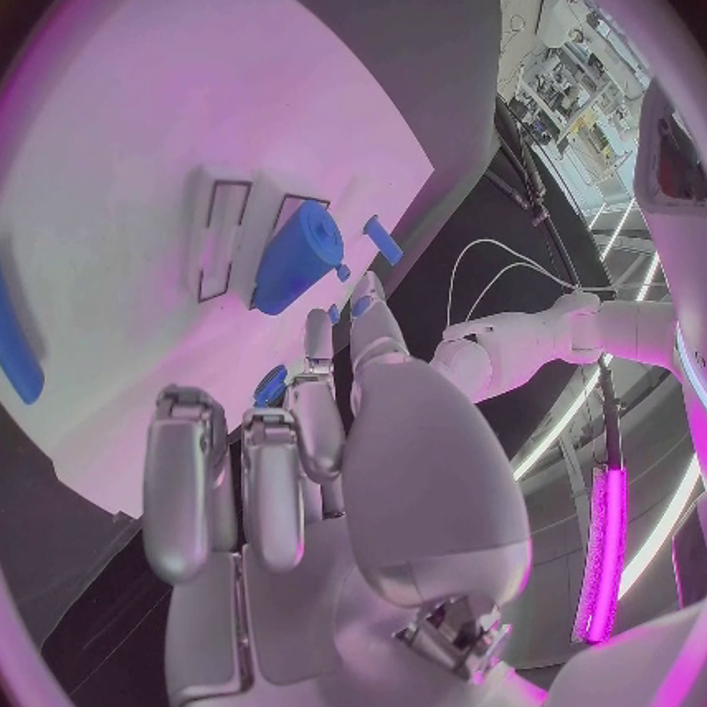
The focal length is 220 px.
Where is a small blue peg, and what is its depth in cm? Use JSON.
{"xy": [384, 240], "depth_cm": 20.2}
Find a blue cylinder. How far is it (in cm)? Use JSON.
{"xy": [298, 256], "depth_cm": 10.3}
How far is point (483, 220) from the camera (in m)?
0.548
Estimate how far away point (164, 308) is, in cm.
9.1
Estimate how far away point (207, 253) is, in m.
0.084
